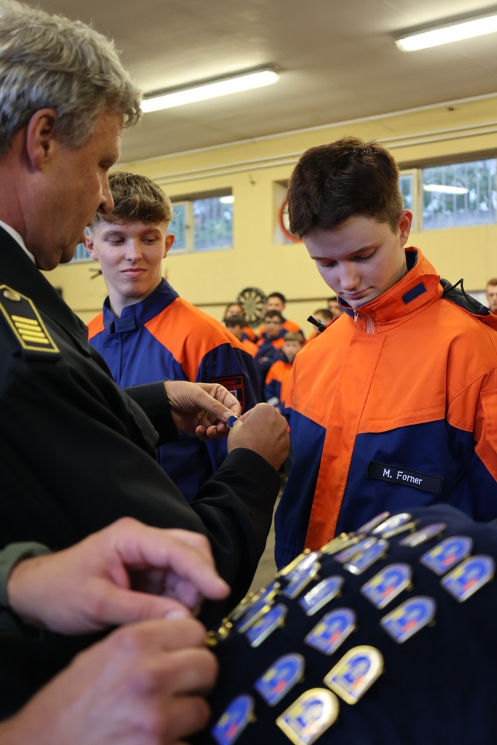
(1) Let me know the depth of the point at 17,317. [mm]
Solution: 1470 millimetres
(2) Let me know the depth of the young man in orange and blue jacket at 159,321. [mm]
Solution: 2848 millimetres
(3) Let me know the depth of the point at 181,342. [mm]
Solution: 2769 millimetres
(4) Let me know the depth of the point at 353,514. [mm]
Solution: 2224 millimetres
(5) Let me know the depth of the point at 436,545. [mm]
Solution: 1273 millimetres
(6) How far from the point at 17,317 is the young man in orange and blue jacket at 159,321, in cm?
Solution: 138.1 centimetres
